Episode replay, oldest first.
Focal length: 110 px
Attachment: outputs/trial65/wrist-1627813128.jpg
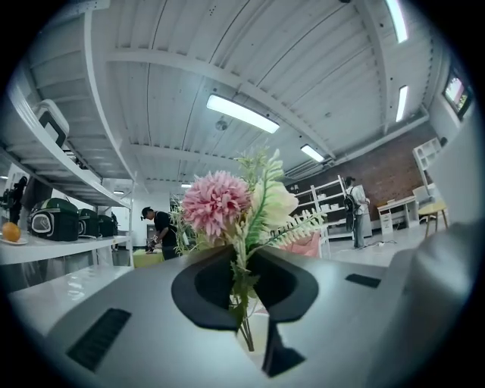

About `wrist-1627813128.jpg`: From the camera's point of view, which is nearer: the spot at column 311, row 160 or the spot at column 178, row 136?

spot at column 178, row 136

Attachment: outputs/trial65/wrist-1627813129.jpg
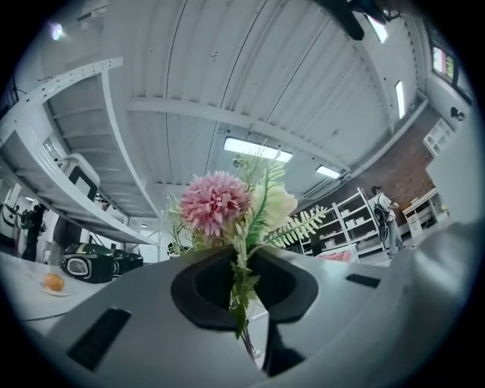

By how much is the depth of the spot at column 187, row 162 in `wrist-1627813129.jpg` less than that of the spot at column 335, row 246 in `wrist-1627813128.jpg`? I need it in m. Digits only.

0.37

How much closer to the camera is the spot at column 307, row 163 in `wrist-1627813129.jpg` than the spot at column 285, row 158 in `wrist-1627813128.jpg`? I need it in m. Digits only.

0.83

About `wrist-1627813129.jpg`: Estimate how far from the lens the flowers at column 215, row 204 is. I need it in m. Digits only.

0.10

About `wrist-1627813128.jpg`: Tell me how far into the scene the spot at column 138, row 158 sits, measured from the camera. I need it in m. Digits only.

2.34

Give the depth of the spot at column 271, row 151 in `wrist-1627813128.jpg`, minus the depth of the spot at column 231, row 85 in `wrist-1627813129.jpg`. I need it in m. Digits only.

1.98

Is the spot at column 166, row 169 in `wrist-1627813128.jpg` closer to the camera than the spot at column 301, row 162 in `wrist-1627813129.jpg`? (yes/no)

No

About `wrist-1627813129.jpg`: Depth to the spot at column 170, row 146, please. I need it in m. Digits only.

1.69

